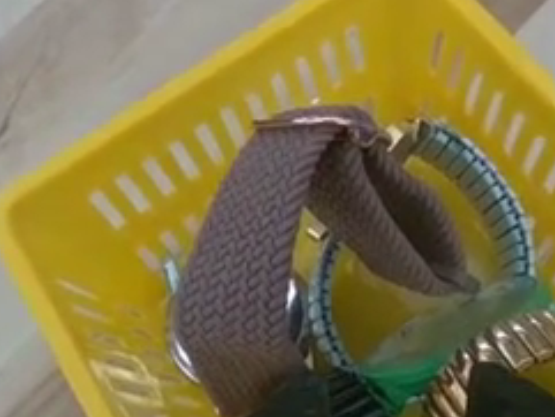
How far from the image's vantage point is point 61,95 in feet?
0.803

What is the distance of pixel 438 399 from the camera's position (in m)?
0.128

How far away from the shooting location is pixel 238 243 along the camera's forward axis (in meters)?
0.136

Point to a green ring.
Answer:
(447, 342)

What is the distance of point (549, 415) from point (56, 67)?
207mm

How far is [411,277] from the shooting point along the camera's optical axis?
0.498 feet

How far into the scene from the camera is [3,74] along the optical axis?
25.2cm

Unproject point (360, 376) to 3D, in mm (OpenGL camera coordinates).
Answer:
(16, -33, -144)

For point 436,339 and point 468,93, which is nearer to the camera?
point 436,339

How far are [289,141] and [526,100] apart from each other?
0.055 m

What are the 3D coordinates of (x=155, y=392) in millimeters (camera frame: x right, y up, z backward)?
(-27, -41, -167)

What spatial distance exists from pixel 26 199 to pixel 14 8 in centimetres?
12.4

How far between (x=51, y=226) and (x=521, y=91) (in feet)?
0.346

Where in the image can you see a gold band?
(540, 353)

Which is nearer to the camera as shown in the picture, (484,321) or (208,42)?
(484,321)

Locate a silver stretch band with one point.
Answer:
(482, 190)

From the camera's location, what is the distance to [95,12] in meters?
0.256

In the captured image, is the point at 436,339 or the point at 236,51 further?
the point at 236,51

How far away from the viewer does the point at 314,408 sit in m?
0.088

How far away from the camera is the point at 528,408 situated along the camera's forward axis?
0.086m

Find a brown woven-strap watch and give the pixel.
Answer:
[284, 238]
